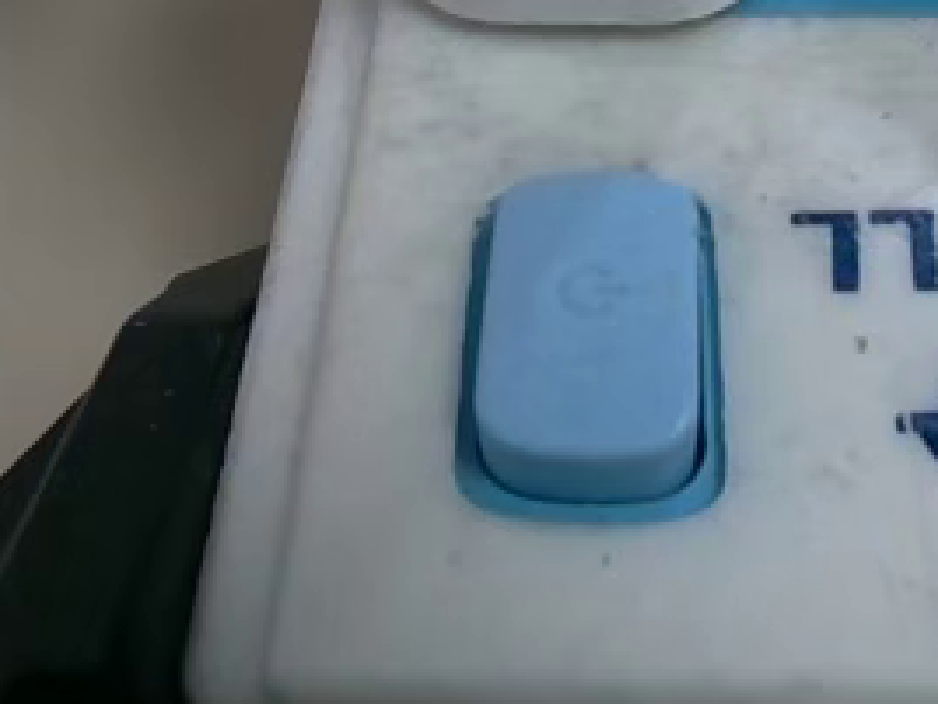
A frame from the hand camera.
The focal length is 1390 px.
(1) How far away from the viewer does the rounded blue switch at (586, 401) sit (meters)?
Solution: About 0.067 m from the camera.
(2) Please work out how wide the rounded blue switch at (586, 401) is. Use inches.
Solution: My estimate is 0.5 in.
